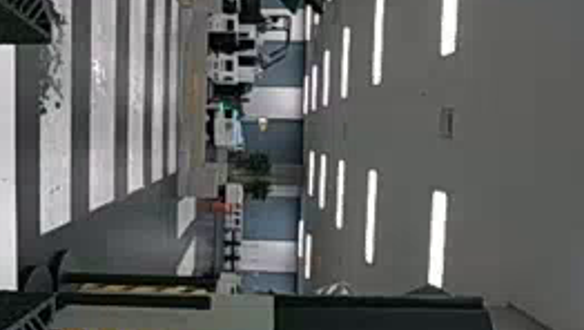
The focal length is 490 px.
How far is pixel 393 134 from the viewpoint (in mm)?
5893

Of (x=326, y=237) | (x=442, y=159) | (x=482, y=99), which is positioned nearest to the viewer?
(x=482, y=99)

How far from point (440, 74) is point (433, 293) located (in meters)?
2.946

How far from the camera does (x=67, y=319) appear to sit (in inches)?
96.58

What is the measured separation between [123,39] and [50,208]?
5.806ft

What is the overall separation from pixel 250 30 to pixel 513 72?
7.500 metres

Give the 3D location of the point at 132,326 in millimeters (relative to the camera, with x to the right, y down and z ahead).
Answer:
(-864, 877, 2531)

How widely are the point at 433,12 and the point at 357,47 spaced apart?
3.389m

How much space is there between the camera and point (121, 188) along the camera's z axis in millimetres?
3812

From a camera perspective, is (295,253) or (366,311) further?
(295,253)

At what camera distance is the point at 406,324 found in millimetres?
1666

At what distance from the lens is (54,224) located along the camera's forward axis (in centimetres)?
251.8

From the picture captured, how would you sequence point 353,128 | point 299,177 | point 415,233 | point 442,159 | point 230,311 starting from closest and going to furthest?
1. point 230,311
2. point 442,159
3. point 415,233
4. point 353,128
5. point 299,177

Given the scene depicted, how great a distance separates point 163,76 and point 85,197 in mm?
2728

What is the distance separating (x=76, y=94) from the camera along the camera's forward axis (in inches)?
109.60

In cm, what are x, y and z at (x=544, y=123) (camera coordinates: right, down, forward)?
(140.4, -23.3, 290.6)

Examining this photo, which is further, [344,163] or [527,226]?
[344,163]

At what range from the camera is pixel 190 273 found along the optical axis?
823.8 cm

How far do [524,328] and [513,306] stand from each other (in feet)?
1.190

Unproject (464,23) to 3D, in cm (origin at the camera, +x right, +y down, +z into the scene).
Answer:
(135.0, -112.6, 403.0)

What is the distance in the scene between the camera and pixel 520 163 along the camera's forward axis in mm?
3149

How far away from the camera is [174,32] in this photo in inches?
235.81

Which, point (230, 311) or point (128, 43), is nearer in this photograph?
point (230, 311)
